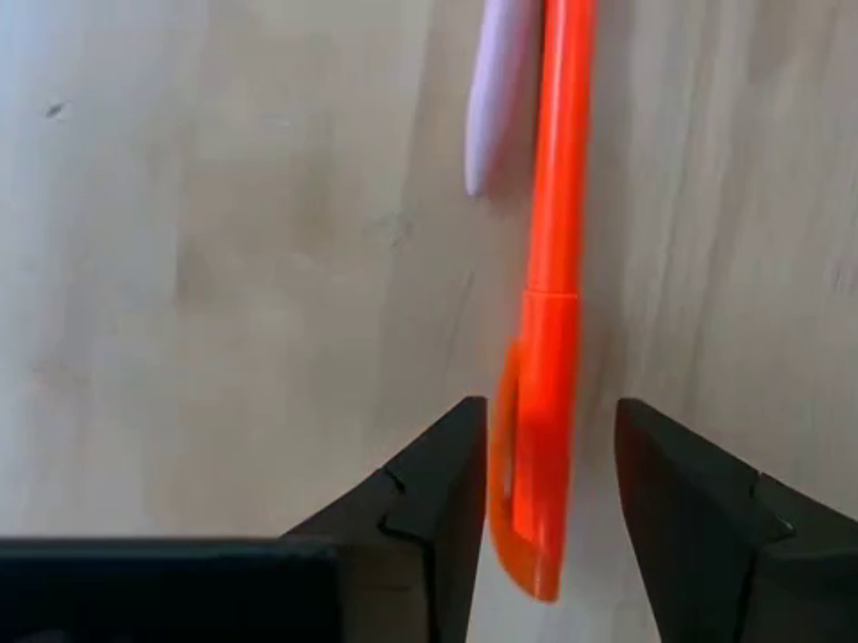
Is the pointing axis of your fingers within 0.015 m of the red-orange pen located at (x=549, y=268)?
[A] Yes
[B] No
B
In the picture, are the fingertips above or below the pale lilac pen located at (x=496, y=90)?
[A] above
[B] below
B
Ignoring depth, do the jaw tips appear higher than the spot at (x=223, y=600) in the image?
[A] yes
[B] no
A
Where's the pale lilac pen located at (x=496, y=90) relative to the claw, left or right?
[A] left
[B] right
A
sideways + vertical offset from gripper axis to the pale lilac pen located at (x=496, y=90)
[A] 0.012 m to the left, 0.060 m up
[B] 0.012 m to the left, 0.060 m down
A
